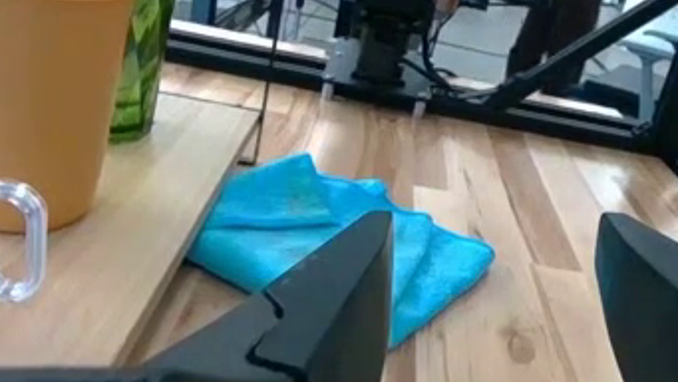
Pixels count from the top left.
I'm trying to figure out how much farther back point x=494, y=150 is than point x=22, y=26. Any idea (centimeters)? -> 39.3 centimetres
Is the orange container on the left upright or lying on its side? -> The orange container is upright.
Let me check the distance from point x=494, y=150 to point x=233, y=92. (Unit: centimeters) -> 28.5 centimetres
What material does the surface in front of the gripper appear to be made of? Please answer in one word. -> Wood
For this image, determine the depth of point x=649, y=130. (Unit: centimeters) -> 73.8 centimetres
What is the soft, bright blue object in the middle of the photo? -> It is a cloth.
